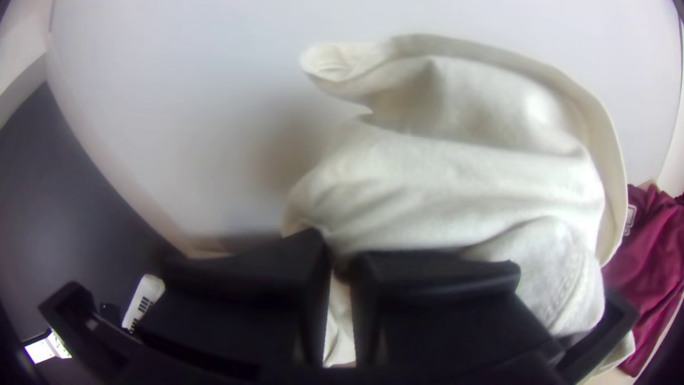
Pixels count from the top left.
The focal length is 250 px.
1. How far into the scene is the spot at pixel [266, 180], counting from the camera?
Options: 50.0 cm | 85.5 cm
50.0 cm
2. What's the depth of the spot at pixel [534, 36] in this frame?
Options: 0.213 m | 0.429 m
0.213 m
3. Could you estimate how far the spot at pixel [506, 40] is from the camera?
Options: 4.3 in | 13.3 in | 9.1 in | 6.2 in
9.1 in
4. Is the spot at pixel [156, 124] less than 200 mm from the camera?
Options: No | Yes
No
